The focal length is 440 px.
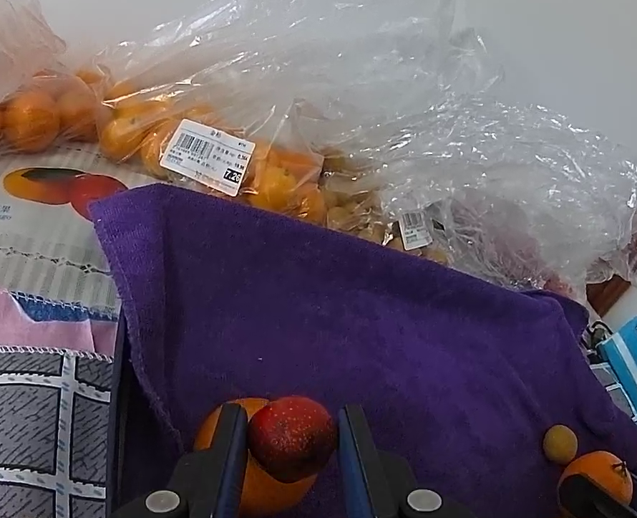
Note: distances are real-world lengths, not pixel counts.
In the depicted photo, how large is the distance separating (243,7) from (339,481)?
0.273 m

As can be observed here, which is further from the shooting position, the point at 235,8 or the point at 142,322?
the point at 235,8

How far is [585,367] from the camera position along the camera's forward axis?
28.9cm

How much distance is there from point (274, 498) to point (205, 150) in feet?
0.706

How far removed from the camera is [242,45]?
0.263 m

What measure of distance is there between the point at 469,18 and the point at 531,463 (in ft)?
1.203

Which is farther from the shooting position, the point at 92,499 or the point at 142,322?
the point at 142,322

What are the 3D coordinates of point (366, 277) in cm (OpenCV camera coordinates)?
(2.8, 1.1, 25.8)

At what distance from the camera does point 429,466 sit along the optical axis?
186 millimetres

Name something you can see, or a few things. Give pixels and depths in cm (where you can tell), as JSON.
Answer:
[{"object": "orange", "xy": [270, 489]}, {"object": "purple towel", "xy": [371, 324], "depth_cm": 25.1}, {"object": "small red fruit", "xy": [292, 443], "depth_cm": 10.4}]

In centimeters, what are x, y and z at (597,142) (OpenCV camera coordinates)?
(20.0, -8.9, 26.3)

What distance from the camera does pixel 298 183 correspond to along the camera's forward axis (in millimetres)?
290

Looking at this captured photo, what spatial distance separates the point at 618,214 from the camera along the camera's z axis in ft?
0.819

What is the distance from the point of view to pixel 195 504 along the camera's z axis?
2.82 inches

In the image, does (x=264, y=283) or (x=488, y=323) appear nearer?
(x=264, y=283)

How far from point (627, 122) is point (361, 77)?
0.412 metres

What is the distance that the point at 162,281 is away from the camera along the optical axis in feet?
0.543

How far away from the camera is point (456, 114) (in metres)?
0.319
